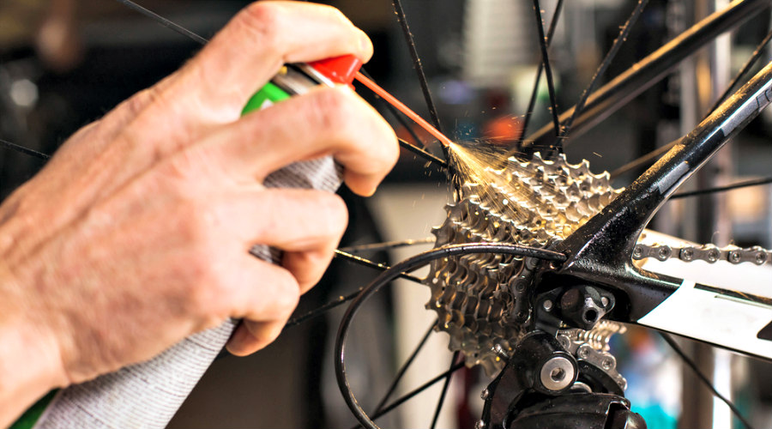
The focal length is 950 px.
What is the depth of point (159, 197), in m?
0.345
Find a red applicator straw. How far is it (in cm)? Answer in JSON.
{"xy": [352, 72], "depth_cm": 38.3}
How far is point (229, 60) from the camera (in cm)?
35.6
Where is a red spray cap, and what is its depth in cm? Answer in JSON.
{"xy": [339, 68], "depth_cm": 37.9}
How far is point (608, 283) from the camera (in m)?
0.429
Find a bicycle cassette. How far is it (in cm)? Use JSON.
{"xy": [505, 220], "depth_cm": 47.3}
